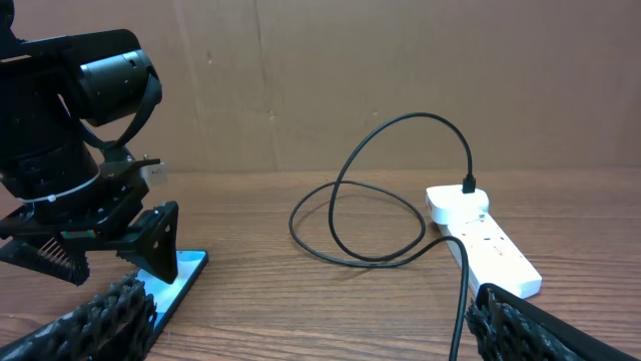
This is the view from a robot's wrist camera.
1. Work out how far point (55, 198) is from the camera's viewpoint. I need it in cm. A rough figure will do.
Roughly 25 cm.
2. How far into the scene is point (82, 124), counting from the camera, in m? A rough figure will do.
Roughly 0.27 m.
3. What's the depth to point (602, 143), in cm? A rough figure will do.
Roughly 55 cm.
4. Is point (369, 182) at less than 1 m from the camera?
Yes.
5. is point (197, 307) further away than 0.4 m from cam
No.
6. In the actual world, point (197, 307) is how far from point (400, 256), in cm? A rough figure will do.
Roughly 24 cm.
